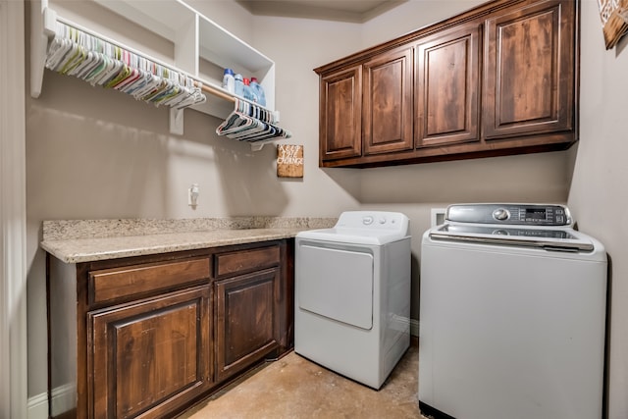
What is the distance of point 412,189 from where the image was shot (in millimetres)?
2408

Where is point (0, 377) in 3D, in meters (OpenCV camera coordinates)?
(-1.49, 0.80, 1.31)

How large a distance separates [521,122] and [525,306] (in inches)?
42.8

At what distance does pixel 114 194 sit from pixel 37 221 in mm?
349

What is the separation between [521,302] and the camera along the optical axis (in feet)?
3.84

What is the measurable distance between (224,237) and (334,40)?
214 centimetres

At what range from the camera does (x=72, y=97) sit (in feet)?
4.81

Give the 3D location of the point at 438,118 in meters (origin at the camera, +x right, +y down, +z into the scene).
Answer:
(0.86, -0.63, 1.91)

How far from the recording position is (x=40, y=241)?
4.52 ft

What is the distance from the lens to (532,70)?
159 cm

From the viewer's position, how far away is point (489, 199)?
2.05m

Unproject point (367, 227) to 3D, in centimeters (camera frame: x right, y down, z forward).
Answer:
(43, 14, 221)

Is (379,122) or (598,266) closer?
(598,266)

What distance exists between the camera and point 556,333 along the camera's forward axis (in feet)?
3.62

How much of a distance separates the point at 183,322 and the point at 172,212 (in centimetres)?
80

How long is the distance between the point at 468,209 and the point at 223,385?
185 centimetres

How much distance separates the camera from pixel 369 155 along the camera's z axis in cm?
226

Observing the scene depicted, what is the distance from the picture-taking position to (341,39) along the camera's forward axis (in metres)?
2.62

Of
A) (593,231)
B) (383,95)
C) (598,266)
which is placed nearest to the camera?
(598,266)

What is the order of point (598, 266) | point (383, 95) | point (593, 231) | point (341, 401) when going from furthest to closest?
1. point (383, 95)
2. point (341, 401)
3. point (593, 231)
4. point (598, 266)

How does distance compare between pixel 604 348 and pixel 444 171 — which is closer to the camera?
pixel 604 348

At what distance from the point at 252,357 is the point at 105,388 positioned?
2.56 feet

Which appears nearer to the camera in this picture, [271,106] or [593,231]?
[593,231]
